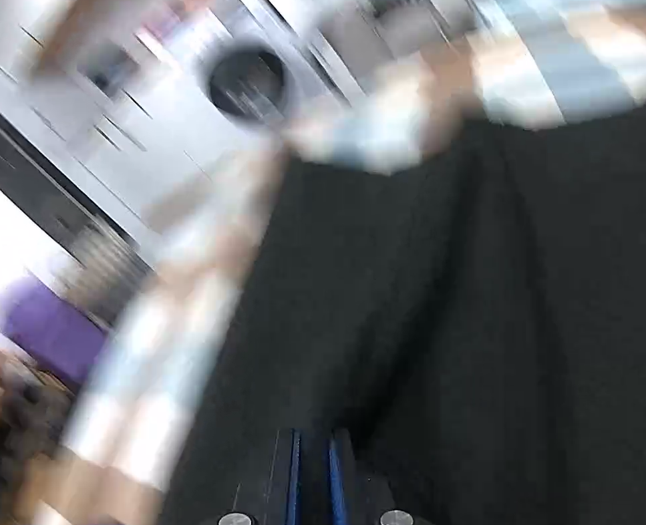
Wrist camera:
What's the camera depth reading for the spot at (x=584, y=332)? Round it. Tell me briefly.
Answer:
The distance between the lens and the spot at (x=584, y=332) is 6 in.
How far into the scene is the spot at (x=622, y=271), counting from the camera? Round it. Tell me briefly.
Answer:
Measured from the camera, the spot at (x=622, y=271) is 6 in away.
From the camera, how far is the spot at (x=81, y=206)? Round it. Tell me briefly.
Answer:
The spot at (x=81, y=206) appears at a camera distance of 120 in.
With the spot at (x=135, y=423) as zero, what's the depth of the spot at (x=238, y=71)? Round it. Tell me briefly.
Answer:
Measured from the camera, the spot at (x=238, y=71) sits behind the spot at (x=135, y=423) by 77 in.
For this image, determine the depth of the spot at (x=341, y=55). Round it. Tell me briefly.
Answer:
The depth of the spot at (x=341, y=55) is 68 in.
